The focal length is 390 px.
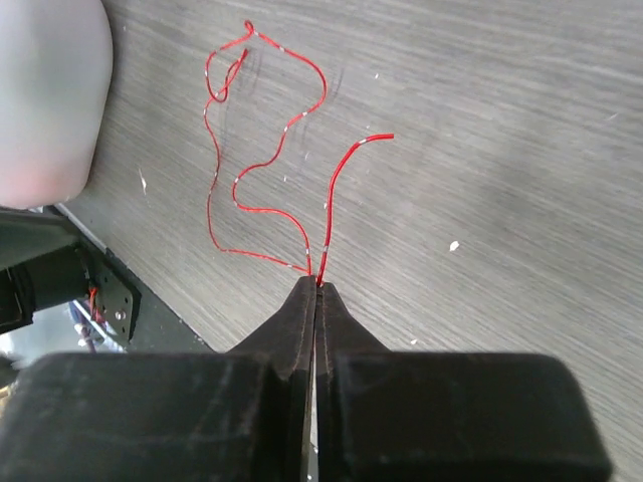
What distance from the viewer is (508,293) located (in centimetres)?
18.7

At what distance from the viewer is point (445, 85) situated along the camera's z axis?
18.4cm

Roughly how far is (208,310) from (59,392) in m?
0.31

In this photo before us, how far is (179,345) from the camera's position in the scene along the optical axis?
0.37m

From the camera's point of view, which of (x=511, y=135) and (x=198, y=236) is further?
(x=198, y=236)

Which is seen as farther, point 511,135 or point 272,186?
point 272,186

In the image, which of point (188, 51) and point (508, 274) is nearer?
point (508, 274)

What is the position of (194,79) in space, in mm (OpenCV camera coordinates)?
(-93, -116, 282)

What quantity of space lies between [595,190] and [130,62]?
34.0 centimetres

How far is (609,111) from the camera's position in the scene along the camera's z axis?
0.15 m

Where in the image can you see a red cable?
(329, 206)

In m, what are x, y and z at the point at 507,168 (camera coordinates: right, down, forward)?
(0.083, -0.033, 0.176)

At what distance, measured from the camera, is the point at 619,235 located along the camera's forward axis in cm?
15.7

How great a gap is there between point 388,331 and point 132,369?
209mm

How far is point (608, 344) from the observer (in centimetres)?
16.7

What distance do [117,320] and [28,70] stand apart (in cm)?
25.1

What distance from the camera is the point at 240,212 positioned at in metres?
0.28

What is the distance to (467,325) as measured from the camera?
20.2 centimetres
